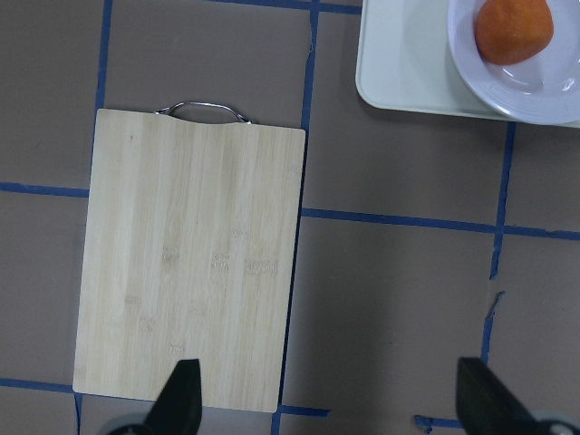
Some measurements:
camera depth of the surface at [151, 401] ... 50 cm
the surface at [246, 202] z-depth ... 49 cm
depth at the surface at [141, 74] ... 49 cm
